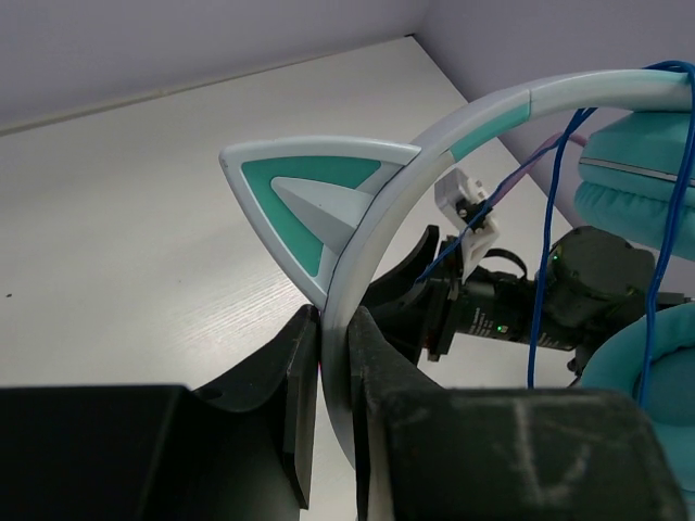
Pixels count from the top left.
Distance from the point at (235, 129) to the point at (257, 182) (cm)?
59.5 cm

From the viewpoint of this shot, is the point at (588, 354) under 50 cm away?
yep

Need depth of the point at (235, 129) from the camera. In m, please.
0.655 m

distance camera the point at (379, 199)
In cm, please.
11.5 cm

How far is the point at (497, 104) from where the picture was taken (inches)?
4.2 in

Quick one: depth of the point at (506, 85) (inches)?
31.2 in

